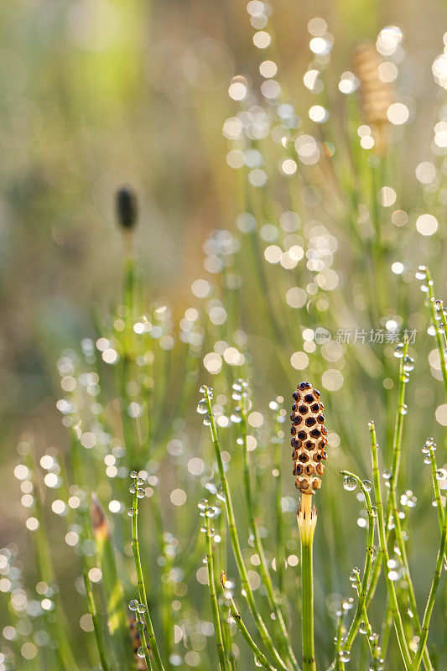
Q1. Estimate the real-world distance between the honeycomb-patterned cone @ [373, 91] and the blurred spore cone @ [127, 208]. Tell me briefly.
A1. Best guess: 8.2 cm.

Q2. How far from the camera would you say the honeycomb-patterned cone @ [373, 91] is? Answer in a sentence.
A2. The honeycomb-patterned cone @ [373, 91] sits about 29.9 cm away.

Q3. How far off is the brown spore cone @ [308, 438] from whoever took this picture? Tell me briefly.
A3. Roughly 18.9 cm.

